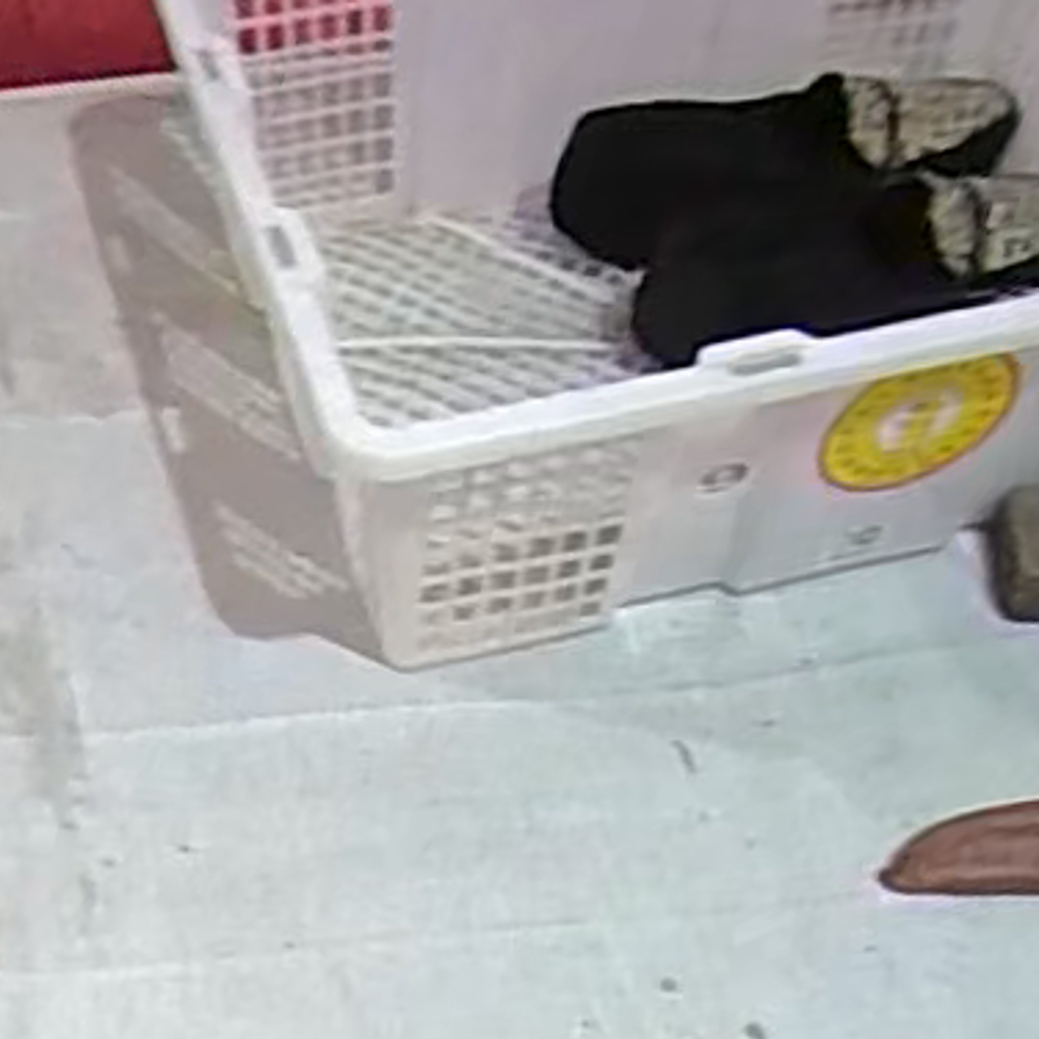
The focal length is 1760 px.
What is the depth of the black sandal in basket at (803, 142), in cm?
88.6
